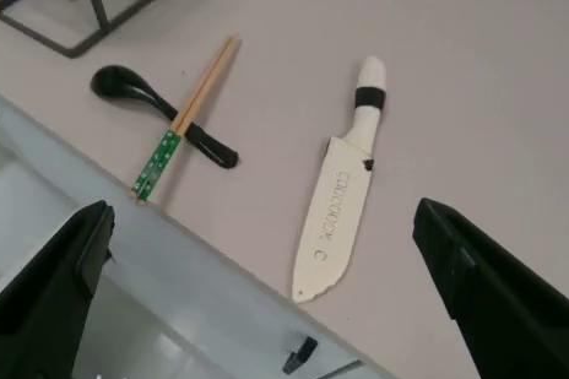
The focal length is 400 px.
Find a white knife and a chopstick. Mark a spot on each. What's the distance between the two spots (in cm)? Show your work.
White knife: pixel (332, 220), depth ≈ 29.4 cm
Chopstick: pixel (147, 178), depth ≈ 29.8 cm
Gap across the image ≈ 14.1 cm
Depth gap = 29.8 − 29.4 = 0.4 cm
Straight-line distance = √(gap across the image² + depth gap²) = √(14.1² + 0.4²) = 14.1 cm
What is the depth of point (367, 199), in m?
0.308
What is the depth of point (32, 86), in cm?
34.7
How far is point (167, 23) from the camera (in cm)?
37.4
